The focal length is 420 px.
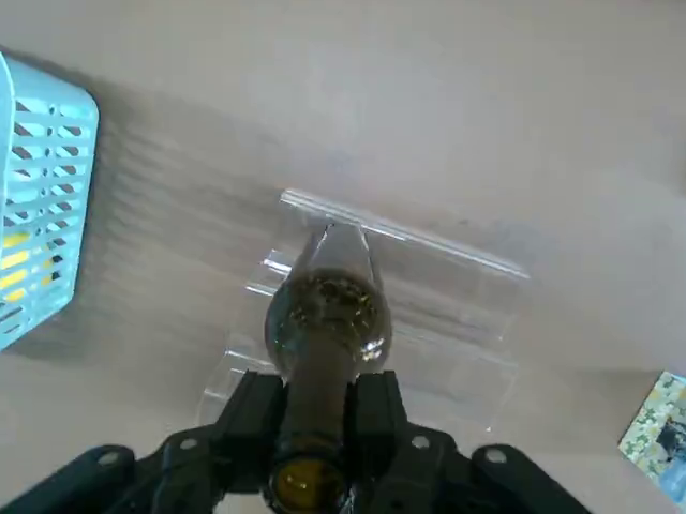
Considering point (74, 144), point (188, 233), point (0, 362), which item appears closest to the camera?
point (74, 144)

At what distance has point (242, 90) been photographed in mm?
436

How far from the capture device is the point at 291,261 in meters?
0.48

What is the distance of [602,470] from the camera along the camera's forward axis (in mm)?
553

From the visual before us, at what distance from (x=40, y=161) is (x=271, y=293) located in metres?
0.26

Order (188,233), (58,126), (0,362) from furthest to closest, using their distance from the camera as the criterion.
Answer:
1. (0,362)
2. (188,233)
3. (58,126)

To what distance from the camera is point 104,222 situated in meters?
0.47

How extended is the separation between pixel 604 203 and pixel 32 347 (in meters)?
0.70

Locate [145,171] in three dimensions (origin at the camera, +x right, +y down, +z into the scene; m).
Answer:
(-0.223, -0.100, 0.458)

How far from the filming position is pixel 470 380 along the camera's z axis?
52.1 centimetres

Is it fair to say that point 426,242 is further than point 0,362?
No

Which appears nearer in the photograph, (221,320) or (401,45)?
(401,45)

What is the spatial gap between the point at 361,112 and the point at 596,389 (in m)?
0.45

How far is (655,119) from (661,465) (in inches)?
15.63

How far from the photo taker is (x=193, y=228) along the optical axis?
47.4 centimetres

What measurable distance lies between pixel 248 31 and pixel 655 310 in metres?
0.56

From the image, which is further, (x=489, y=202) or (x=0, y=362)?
(x=0, y=362)

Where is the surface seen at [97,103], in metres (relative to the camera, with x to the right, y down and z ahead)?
(-0.267, -0.170, 0.440)

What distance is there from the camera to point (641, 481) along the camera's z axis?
0.56 m

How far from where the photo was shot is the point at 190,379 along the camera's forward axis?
0.52 m

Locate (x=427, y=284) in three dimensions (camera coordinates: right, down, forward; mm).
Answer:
(95, 27, 488)

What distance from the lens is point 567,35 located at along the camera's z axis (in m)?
0.42

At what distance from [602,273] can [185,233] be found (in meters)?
0.49
